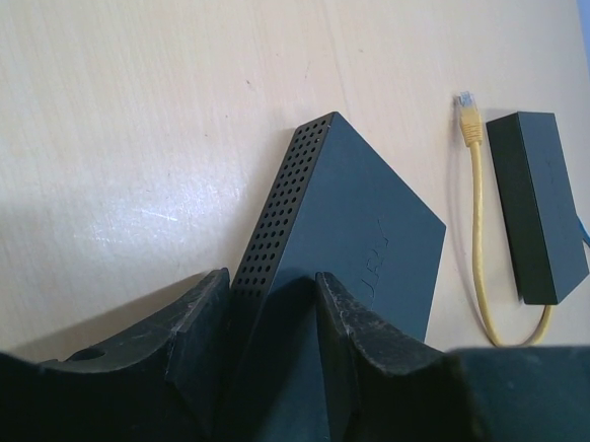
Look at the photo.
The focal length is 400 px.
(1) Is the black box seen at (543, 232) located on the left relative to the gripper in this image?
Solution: No
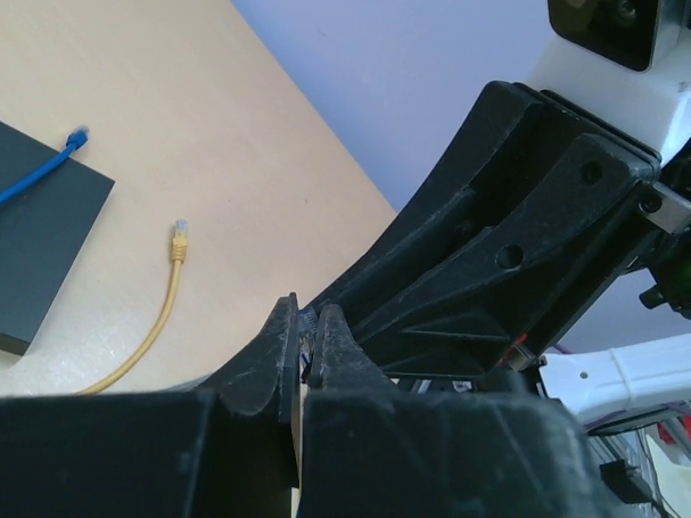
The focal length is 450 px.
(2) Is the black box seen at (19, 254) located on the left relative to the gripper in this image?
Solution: Yes
